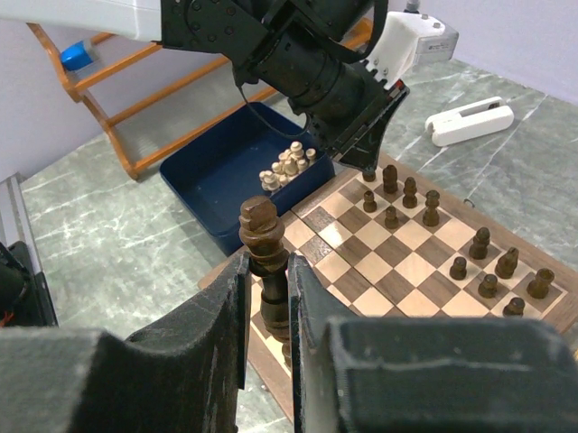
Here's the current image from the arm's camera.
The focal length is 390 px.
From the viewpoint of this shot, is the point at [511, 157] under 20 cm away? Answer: No
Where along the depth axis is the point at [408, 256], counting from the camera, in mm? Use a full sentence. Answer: The point at [408, 256] appears at a camera distance of 413 mm.
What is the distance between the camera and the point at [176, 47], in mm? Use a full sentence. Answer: Seen from the camera, the point at [176, 47] lies at a depth of 286 mm.
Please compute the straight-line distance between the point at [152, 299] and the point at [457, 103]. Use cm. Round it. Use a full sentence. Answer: A straight line from the point at [152, 299] to the point at [457, 103] would be 50 cm long.
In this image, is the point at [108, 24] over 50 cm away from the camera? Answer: No
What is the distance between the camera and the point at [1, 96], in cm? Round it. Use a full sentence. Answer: The distance from the camera to the point at [1, 96] is 64 cm.
